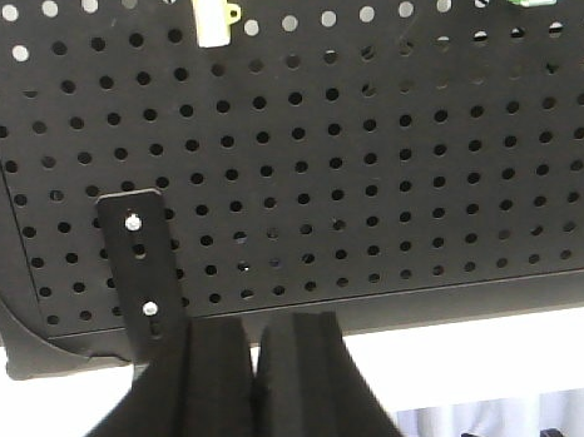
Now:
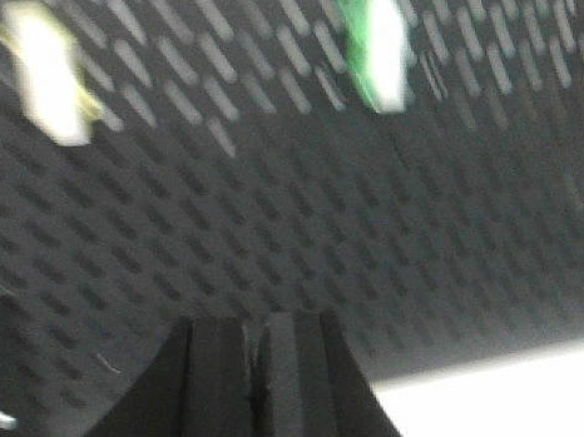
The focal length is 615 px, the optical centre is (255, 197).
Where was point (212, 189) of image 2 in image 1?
[344, 95]
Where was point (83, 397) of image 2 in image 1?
[217, 291]
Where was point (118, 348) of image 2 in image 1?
[250, 248]
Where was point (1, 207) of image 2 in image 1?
[149, 110]
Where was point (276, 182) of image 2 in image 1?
[408, 88]
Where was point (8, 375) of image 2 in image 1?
[152, 266]
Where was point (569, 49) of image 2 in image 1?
out of view
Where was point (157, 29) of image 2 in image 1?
out of view
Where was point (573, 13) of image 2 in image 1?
out of view
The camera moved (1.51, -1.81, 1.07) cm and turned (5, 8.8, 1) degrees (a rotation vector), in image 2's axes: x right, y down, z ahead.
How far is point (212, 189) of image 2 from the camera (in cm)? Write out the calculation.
Same point in image 1: (344, 95)
Lens distortion: small
With the camera's turn undone = (344, 95) rotated by (-5, -8.8, -1) degrees = (247, 150)
Disparity in y = 150 - 189 = -39 px
Pixels from centre = 150 - 197 = -47 px
Depth = (focal length * move down - pixels from centre * move ahead) / disparity = (615 * (-1.81) - (-47) * 1.07) / (-39) = (-1113.15 - (-50.29)) / (-39) = -1062.86 / (-39) = 27.3 cm
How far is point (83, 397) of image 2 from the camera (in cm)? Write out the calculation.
Same point in image 1: (217, 291)
Lens distortion: small
With the camera's turn undone = (217, 291) rotated by (-5, -8.8, -1) degrees = (121, 351)
Disparity in y = 351 - 397 = -46 px
Pixels from centre = 351 - 197 = 154 px
Depth = (focal length * move down - pixels from centre * move ahead) / disparity = (615 * (-1.81) - 154 * 1.07) / (-46) = (-1113.15 - 164.78) / (-46) = -1277.93 / (-46) = 27.8 cm
